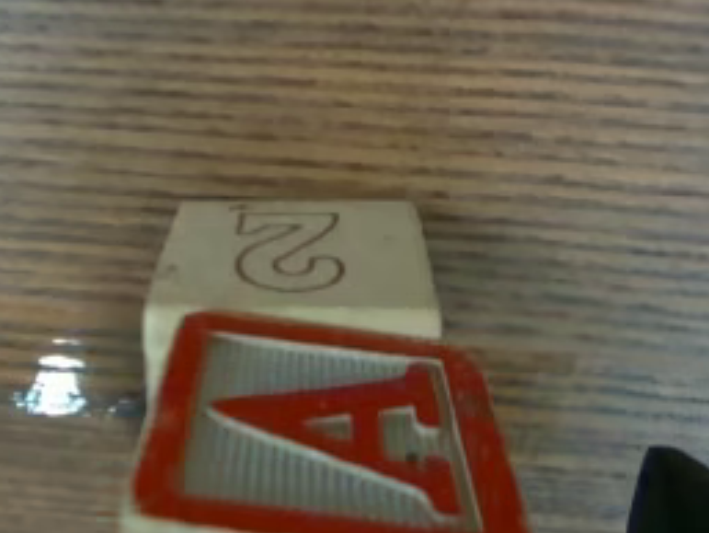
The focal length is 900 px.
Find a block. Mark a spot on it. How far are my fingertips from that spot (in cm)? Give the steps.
Where the fingertips would meet: pixel (262, 489), depth ≈ 9.5 cm
Block: pixel (324, 468), depth ≈ 7.0 cm
Ahead = object depth - fingertip depth = 7.0 - 9.5 = -2.5 cm
Right of the fingertips ≈ 0.5 cm
Down from the fingertips ≈ -1.1 cm
Total distance = sqrt(ahead^2 + right^2 + down^2) = sqrt((-2.5)^2 + 0.5^2 + (-1.1)^2) = 2.8 cm
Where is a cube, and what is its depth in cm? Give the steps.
Location: (313, 260)
Opposite edges: (147, 302), (423, 248)
Size in pixels = sqrt((423 - 147)^2 + (302 - 248)^2) = 281 px
Real size ≈ 3.2 cm
Distance from the camera = focal length * real size / size in pixels = 900 * 3.2 / 281 = 10.2 cm
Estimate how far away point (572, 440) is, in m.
0.127
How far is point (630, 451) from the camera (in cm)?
12.7
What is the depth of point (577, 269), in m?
0.118
